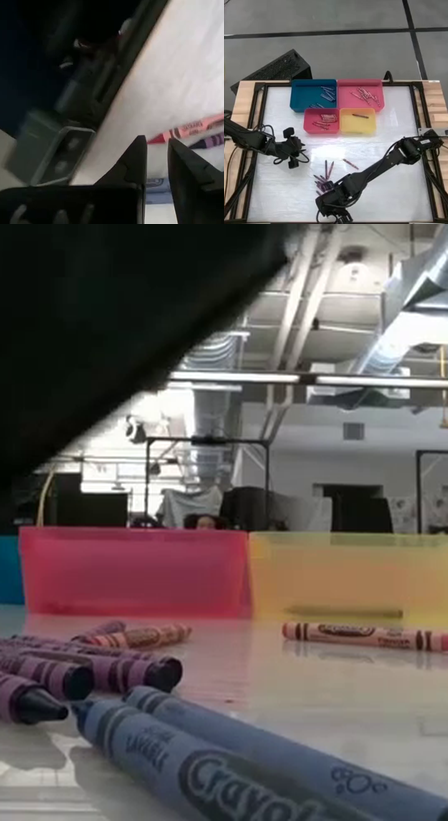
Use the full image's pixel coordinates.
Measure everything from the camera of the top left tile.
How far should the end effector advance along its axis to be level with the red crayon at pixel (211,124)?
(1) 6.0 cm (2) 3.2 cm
(1) 6.0 cm

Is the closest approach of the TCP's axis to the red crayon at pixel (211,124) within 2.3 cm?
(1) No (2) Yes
(1) No

